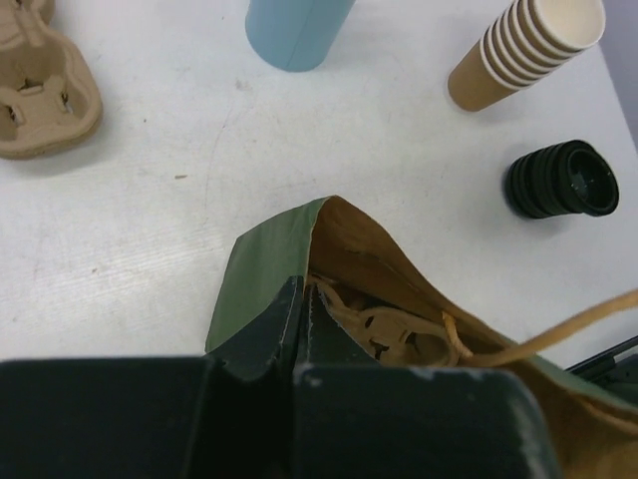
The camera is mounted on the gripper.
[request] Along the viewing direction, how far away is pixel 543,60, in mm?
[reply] ~401 mm
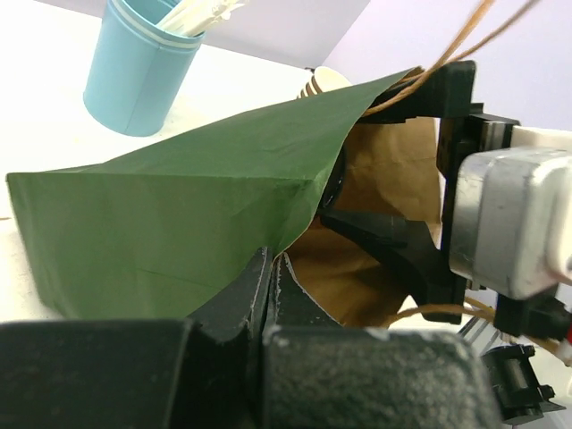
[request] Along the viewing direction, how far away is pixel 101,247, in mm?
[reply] ~211 mm
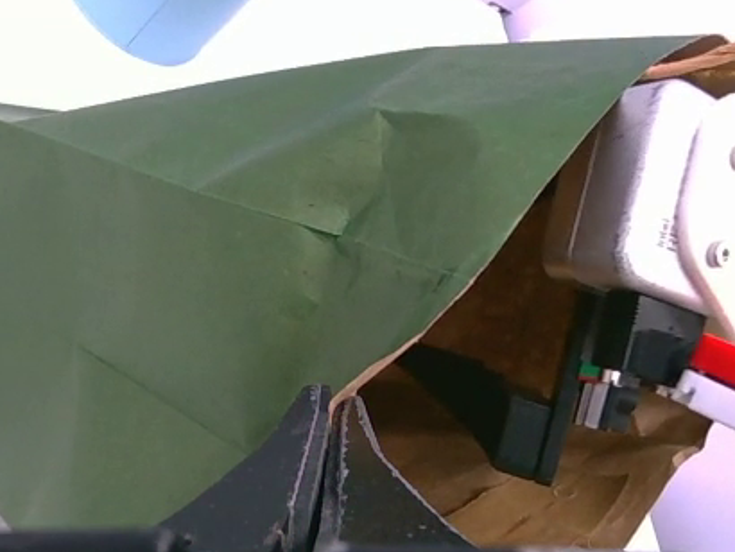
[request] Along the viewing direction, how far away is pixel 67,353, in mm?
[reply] ~173 mm
